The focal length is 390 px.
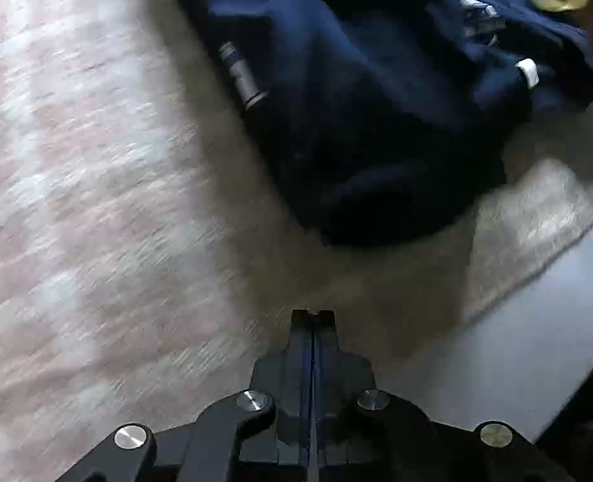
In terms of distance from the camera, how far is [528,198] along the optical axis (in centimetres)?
15.8

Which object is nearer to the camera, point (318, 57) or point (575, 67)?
point (318, 57)

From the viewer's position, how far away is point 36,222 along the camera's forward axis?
0.105 meters

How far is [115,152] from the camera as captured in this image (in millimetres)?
118

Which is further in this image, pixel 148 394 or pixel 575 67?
pixel 575 67

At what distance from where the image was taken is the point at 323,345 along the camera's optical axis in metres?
0.103

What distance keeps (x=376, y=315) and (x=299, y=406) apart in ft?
0.169

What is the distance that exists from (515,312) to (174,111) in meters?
0.151

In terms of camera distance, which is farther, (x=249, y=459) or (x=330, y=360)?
(x=330, y=360)

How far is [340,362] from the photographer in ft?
0.320

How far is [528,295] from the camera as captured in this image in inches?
5.61

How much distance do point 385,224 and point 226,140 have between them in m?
0.062

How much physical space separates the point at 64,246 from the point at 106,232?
1.5 cm

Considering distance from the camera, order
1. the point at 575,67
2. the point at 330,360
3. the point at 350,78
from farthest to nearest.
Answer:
the point at 575,67
the point at 350,78
the point at 330,360

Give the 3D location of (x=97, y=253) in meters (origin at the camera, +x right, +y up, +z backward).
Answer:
(-0.061, -0.004, -0.109)

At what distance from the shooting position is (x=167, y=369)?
0.349 ft

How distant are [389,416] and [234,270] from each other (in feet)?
0.212

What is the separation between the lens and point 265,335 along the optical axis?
0.383ft

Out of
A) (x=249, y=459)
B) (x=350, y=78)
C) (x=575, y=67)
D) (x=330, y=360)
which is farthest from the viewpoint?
(x=575, y=67)

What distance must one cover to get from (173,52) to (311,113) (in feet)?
0.197

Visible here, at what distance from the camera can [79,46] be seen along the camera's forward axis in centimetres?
12.3

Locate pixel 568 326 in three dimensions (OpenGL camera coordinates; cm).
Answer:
(12.1, -4.1, -14.3)

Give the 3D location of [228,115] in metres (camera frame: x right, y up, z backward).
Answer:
(-0.024, 0.044, -0.132)
